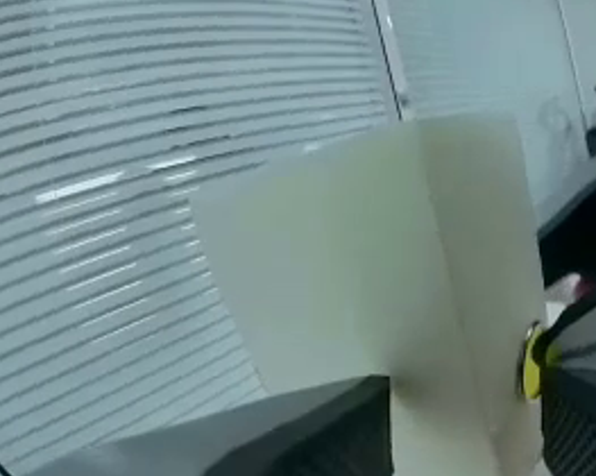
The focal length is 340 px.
- Which sits closer to the camera, the spot at pixel column 501, row 87 or the spot at pixel column 418, row 400, in this frame?
- The spot at pixel column 418, row 400.
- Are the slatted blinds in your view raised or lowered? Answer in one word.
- Lowered
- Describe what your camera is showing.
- Dark gripper fingers are in front of a pale, creased sheet or panel, with slatted blinds behind it and a small yellow object near the right finger.
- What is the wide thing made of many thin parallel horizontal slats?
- Window blinds
- Of the spot @ column 454, row 366 and the spot at pixel column 574, row 123, which is a longer way from the camera?
- The spot at pixel column 574, row 123.
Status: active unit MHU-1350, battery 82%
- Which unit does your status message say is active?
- MHU-1350
